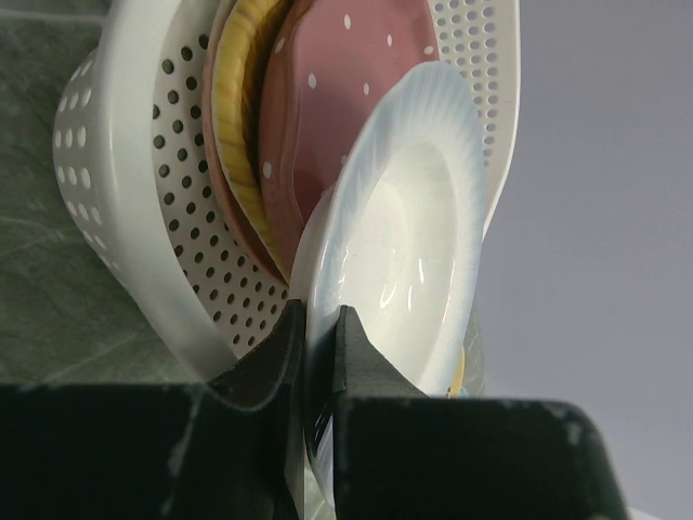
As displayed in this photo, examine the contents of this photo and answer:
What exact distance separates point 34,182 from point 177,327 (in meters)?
0.093

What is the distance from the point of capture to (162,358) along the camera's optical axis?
0.203 m

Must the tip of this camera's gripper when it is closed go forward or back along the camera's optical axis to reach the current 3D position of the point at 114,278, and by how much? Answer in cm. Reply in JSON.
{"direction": "forward", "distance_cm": 2.8}

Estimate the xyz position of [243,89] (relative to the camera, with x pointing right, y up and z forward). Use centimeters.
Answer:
(-3.9, 6.6, 16.1)

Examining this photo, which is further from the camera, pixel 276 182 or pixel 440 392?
pixel 440 392

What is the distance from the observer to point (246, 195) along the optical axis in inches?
6.91

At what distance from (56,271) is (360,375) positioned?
0.135m

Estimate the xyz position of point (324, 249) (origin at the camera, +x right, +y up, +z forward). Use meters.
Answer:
(-0.006, 0.004, 0.119)

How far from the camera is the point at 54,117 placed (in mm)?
151

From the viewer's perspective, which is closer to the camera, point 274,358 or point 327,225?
point 274,358

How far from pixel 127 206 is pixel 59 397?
6.4 cm

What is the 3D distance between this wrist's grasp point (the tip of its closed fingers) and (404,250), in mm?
82

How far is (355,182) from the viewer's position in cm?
12.5

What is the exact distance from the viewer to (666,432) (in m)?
0.681

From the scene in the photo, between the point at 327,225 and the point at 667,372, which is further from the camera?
the point at 667,372

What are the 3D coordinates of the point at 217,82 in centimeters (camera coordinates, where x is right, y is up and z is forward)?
(-4.7, 6.7, 15.6)

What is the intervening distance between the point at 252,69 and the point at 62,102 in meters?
0.066

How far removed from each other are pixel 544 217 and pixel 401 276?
374 mm

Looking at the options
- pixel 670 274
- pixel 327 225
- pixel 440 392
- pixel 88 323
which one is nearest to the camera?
pixel 327 225

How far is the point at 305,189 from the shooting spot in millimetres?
175

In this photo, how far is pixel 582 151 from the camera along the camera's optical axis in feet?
1.439

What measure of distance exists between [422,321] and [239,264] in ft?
0.343

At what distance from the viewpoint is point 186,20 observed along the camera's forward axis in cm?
18.3

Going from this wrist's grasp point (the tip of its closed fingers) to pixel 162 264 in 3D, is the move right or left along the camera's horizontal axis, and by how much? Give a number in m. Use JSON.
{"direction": "left", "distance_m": 0.036}

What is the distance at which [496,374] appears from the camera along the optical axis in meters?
0.816

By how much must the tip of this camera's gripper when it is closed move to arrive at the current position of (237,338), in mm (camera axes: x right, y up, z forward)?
(-54, -25, 88)

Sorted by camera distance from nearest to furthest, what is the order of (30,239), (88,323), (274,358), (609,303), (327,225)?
(274,358) → (327,225) → (30,239) → (88,323) → (609,303)
